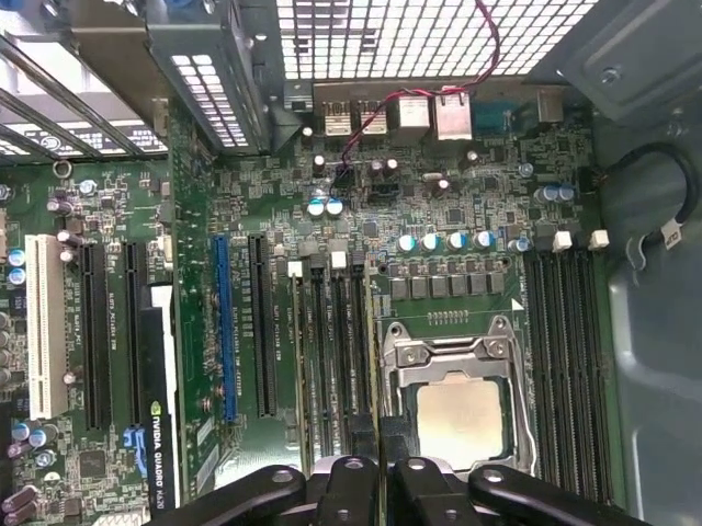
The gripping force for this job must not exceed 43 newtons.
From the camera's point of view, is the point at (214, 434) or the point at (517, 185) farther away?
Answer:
the point at (517, 185)
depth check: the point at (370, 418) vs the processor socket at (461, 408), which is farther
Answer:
the processor socket at (461, 408)
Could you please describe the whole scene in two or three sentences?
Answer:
The photo looks down into an open computer case with a green circuit board covered in slots, chips and small components. A square metal processor sits in a silvery frame with long dark slots on either side, and a graphics card is fitted on the left. Black gripper jaws reach in from the bottom edge, and perforated metal lets light through at the top.
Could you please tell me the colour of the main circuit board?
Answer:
The main circuit board is green.
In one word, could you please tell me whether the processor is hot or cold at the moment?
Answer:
I can't tell, as a photo doesn't show the processor's temperature.
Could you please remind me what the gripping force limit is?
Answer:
43 newtons.
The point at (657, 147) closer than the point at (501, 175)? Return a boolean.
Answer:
true
